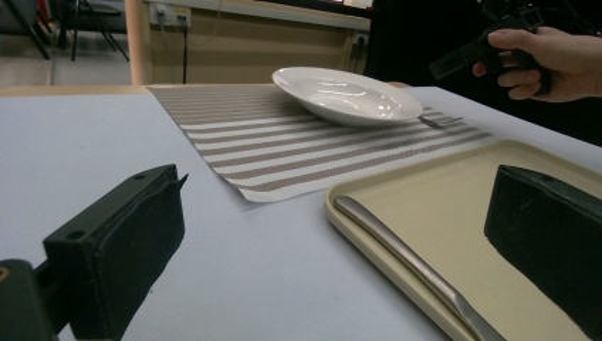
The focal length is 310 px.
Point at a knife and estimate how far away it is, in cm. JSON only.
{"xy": [348, 205], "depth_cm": 23.8}
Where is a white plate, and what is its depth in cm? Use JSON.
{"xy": [352, 100], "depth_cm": 49.0}
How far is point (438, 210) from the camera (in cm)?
26.5
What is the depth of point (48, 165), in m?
0.227
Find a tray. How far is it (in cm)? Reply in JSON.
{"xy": [428, 198], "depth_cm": 28.1}
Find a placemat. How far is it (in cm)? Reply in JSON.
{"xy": [278, 152], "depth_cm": 31.1}
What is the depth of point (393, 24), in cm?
157.3
